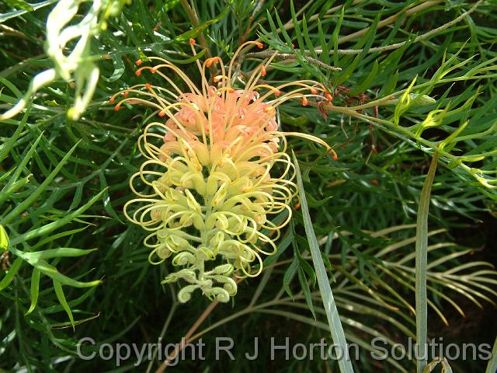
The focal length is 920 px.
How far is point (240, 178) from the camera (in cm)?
47.1
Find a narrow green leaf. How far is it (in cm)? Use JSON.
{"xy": [56, 223], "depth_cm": 44.0}
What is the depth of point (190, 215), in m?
0.466
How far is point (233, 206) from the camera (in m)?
0.478
